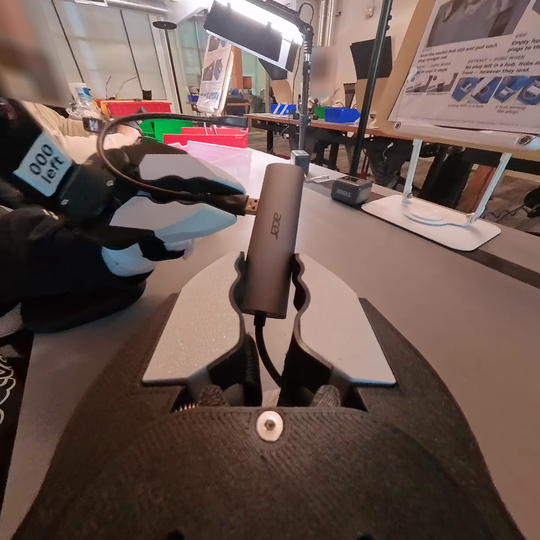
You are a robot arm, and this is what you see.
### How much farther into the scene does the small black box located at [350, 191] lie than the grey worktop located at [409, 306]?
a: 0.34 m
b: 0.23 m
b

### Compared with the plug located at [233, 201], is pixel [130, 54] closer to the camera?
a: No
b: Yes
a

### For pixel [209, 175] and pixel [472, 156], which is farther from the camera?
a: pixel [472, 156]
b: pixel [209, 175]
a

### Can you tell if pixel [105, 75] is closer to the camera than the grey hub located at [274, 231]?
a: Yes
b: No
b

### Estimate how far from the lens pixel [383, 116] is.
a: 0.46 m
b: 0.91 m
a

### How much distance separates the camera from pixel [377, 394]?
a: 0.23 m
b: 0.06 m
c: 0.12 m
b

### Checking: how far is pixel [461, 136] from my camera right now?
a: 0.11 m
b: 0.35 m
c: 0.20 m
b

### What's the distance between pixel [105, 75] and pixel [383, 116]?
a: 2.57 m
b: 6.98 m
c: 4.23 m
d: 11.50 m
b

